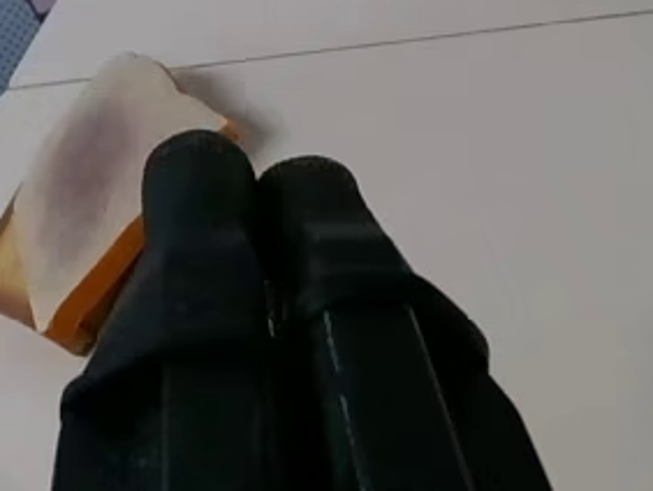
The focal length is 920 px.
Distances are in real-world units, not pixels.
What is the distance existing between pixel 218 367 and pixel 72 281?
0.957ft

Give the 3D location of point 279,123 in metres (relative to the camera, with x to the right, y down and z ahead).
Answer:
(-0.018, -0.046, 0.343)

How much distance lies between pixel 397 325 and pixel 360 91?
250 mm

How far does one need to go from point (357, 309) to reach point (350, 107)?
0.247 meters

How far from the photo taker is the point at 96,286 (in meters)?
0.341

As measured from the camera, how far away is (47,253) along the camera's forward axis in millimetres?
371

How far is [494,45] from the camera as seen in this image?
0.276 meters

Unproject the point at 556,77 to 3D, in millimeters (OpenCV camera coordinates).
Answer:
(60, -45, 252)

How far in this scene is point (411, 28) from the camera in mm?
310

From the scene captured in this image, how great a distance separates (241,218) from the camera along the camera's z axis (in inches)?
3.35

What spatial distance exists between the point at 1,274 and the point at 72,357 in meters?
0.089

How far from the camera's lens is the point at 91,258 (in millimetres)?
342

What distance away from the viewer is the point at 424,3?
0.312 m

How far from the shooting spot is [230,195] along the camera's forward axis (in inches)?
3.44

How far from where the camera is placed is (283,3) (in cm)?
39.1

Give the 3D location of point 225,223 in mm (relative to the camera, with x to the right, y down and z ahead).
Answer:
(-9, -2, 81)
